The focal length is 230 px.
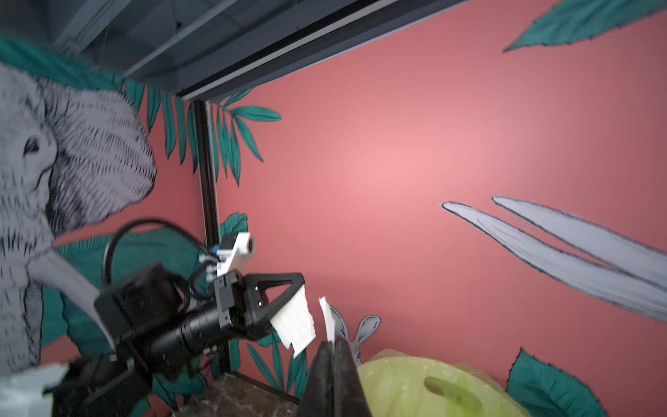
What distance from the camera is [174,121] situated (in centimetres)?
76.3

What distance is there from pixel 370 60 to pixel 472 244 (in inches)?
18.88

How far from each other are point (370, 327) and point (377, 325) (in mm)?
22

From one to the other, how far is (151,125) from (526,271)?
1.023 m

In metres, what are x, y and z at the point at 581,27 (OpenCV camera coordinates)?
(0.438, -0.304, 0.408)

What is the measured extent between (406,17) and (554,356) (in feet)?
2.386

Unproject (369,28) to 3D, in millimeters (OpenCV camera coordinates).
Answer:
(95, -417, 561)

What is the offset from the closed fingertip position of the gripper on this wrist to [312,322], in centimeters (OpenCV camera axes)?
(-2.4, 7.9, 20.6)

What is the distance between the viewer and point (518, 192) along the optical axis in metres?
0.464

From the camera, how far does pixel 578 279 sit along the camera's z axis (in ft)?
1.394

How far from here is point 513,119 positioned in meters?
0.462

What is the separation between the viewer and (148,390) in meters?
0.260

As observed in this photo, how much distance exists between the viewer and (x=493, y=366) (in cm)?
49.8

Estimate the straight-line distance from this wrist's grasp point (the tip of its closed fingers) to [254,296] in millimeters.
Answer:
239

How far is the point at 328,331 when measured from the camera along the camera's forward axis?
0.107 meters

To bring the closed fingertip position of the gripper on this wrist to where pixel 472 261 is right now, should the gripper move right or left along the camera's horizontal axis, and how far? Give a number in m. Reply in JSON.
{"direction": "right", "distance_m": 0.310}

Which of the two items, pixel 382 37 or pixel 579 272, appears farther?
pixel 382 37

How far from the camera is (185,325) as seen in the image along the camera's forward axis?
11.42 inches

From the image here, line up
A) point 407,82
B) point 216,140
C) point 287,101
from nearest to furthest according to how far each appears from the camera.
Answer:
point 407,82 < point 287,101 < point 216,140

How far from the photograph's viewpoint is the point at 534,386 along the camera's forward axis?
465 mm

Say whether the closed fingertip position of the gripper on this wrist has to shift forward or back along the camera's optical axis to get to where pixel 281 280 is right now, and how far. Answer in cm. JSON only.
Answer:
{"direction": "forward", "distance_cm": 23.4}

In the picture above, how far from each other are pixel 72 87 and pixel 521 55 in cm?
99.3

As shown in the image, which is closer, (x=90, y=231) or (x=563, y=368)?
(x=563, y=368)

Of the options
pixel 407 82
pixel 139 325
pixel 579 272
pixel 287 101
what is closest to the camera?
pixel 139 325

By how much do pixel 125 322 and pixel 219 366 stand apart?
770mm

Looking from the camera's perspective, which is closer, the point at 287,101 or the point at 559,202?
the point at 559,202

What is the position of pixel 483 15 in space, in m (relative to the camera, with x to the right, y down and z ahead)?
(0.314, -0.378, 0.477)
